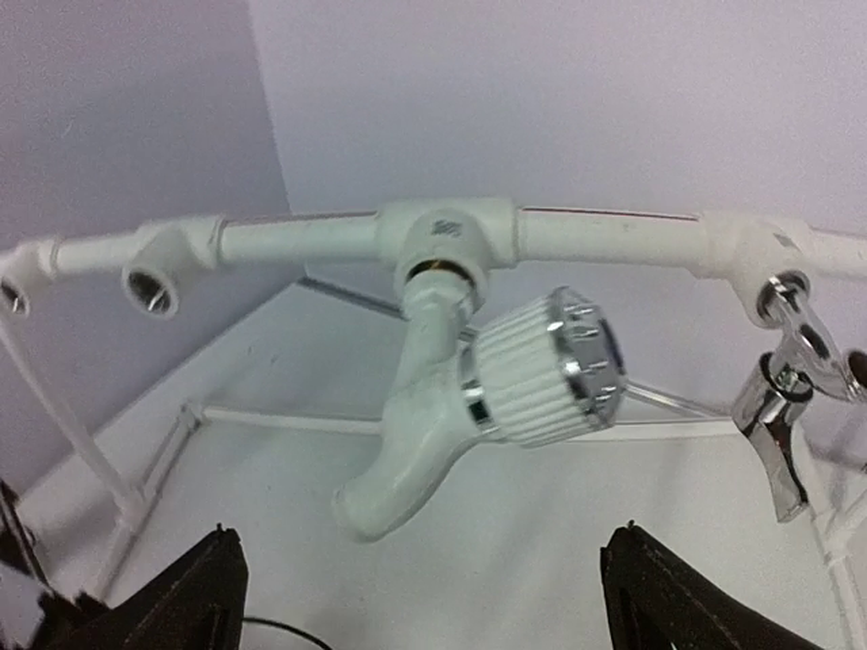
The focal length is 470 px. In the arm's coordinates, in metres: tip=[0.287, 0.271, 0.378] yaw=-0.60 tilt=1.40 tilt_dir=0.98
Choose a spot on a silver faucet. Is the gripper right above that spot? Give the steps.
Silver faucet: pixel (782, 408)
Spot straight below the gripper: below the picture
Error right in the picture ≈ 0.152 m
Error up in the picture ≈ 0.060 m
Picture right, in the arm's axes = (cos(yaw), sin(yaw)) = (cos(-0.60), sin(-0.60)) = (0.825, -0.565)
Picture up, in the arm's axes = (-sin(yaw), cos(yaw)) = (0.565, 0.825)
Move = error right × picture right + error up × picture up = 0.152 × (0.825, -0.565) + 0.060 × (0.565, 0.825) = (0.159, -0.036) m
Goal = tip + move = (0.287, 0.271) + (0.159, -0.036) = (0.446, 0.235) m
Length of the move = √(0.159² + (-0.036)²) = 0.163 m
Lined up (within 0.02 m)? 0.163 ≥ 0.02, so no
